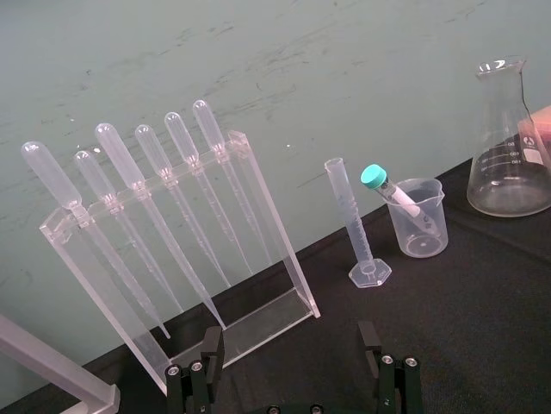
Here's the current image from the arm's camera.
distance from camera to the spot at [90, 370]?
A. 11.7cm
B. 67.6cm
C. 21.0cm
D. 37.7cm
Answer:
D.
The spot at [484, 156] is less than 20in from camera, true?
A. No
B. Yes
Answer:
B.
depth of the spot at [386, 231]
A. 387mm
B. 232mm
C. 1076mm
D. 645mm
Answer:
A.
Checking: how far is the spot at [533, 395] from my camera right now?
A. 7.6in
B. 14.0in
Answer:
A.
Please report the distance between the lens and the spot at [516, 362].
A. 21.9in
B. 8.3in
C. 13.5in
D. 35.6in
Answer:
B.
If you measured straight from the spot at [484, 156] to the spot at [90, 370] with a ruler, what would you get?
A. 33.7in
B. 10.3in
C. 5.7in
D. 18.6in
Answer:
D.
